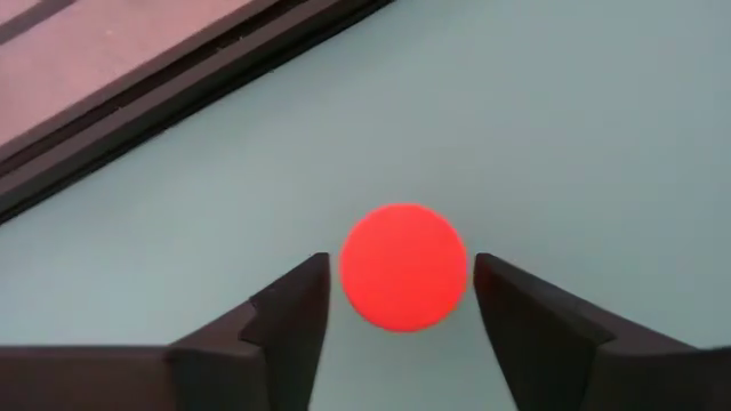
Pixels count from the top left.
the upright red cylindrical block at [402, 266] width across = 30 millimeters
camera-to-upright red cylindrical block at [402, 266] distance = 88 millimeters
